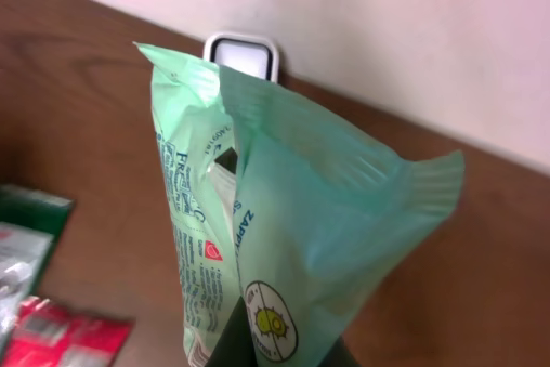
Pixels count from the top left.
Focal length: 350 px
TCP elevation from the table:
33 cm
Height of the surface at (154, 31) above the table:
0 cm
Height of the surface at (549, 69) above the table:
16 cm
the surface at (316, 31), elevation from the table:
9 cm
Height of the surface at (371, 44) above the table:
10 cm
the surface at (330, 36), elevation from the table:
9 cm
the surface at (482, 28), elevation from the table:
18 cm
